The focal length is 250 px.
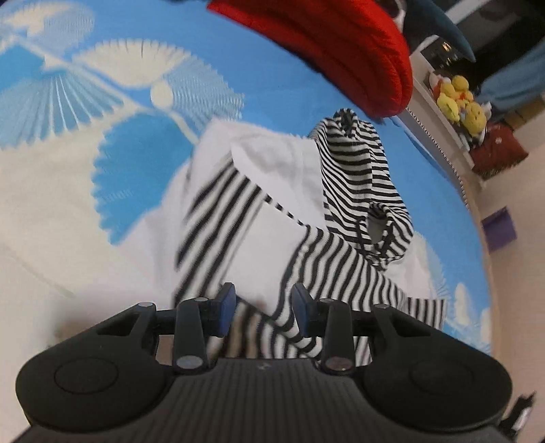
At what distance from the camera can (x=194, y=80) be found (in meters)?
0.30

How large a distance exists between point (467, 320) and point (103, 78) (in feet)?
3.13

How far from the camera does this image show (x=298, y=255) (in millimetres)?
262

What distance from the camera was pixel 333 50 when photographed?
0.47 m

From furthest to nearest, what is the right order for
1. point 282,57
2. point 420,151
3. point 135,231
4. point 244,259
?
point 420,151 > point 282,57 > point 244,259 > point 135,231

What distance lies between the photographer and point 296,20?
0.43 metres

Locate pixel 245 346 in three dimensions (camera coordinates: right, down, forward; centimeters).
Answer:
(-1.8, 10.3, 19.7)

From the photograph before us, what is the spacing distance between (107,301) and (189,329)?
0.421 feet

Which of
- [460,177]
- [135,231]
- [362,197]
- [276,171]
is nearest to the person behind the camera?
[135,231]

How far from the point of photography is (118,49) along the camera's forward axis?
246mm

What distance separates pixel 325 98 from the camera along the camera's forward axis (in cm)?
49.2

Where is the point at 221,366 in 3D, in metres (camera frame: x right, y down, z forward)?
(-0.012, 0.037, 0.057)

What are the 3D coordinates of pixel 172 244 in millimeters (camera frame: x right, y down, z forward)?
(-75, 16, 192)

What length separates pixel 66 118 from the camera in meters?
0.18

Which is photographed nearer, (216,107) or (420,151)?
(216,107)

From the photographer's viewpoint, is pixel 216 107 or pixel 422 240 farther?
pixel 422 240

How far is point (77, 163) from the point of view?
7.00 inches

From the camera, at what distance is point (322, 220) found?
308mm

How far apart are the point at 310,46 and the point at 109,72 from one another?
0.46 m

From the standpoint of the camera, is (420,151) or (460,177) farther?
(460,177)

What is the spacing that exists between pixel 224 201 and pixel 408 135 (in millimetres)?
810

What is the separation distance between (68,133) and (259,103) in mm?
275

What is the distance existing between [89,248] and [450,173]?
4.414ft
